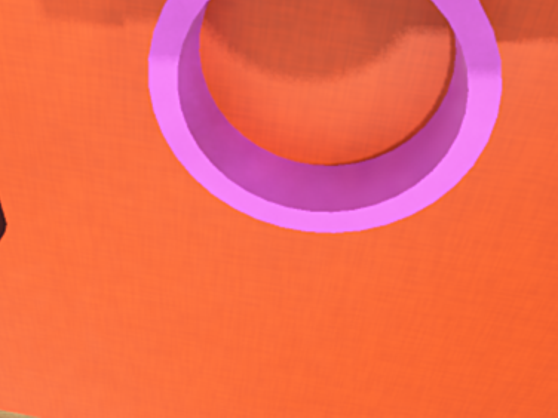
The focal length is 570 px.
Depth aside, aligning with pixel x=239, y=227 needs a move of 0.021 metres left and 0.072 metres down.
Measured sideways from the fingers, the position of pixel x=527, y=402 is 0.099 metres right.
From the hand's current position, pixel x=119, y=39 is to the left.
